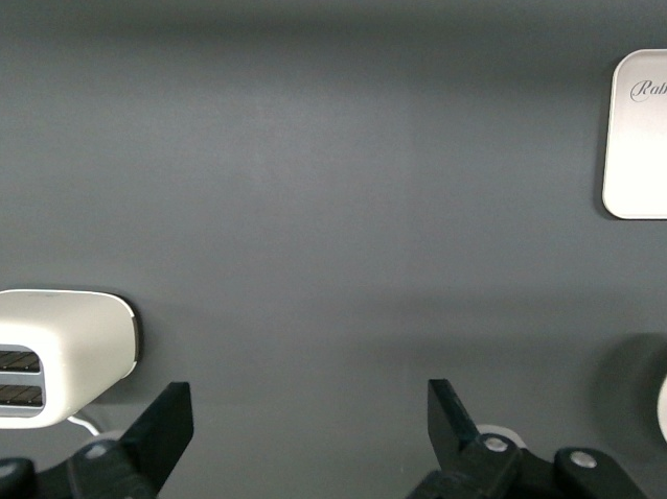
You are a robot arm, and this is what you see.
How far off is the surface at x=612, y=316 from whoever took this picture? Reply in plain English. 57.9 cm, roughly.
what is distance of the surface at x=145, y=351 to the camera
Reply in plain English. Its depth is about 62.0 cm.
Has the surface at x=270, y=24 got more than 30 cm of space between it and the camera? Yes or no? yes
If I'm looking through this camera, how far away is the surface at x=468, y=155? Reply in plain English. 56.2 cm, roughly.
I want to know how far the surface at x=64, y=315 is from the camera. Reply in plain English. It's about 49.9 cm away.
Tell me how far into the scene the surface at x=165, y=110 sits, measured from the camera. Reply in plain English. Maybe 57.4 cm.
